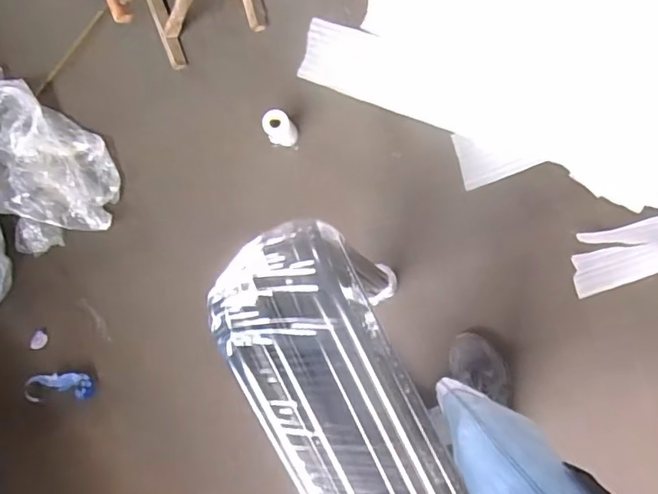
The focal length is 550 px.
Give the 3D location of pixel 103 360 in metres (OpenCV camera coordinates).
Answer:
(-0.498, 0.252, 1.212)

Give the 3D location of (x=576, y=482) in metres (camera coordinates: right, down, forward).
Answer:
(0.221, 0.211, 0.490)

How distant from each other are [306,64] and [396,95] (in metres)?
0.207

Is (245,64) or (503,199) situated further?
(245,64)

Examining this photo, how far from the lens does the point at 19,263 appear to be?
1.249 metres

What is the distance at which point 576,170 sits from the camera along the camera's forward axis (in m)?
1.084

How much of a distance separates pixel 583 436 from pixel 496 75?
2.340 ft

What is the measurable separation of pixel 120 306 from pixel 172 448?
12.89 inches

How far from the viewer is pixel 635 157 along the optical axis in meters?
1.064

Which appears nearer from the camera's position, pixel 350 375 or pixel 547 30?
pixel 350 375

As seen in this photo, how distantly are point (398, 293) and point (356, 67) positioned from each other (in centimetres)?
48.0

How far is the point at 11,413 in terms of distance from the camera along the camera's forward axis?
47.88 inches

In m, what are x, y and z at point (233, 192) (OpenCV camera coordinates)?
(-0.206, -0.117, 1.184)

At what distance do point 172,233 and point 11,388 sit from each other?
19.82 inches

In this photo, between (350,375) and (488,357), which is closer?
(350,375)

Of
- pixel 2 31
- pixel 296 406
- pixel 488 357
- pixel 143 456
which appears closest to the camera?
pixel 296 406

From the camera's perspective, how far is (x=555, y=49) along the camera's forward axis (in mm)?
1108

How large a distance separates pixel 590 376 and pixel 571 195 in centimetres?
34.4

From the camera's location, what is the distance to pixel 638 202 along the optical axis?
1055mm

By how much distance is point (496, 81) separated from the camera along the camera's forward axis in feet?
3.689

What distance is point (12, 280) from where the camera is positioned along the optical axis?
124.1 centimetres

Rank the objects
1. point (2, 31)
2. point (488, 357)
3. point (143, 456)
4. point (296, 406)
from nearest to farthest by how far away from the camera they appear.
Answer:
1. point (296, 406)
2. point (488, 357)
3. point (143, 456)
4. point (2, 31)

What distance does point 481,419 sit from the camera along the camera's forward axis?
64.0 cm
